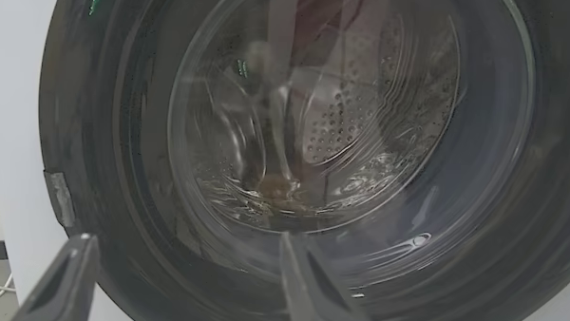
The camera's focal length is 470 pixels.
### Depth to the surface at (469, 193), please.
Estimated at 47.3 centimetres.

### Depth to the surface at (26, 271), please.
Estimated at 41.1 centimetres.

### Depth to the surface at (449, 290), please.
Estimated at 47.3 centimetres.

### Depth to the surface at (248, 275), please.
Estimated at 45.6 centimetres.

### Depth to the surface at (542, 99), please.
Estimated at 42.6 centimetres.

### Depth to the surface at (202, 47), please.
Estimated at 38.6 centimetres.

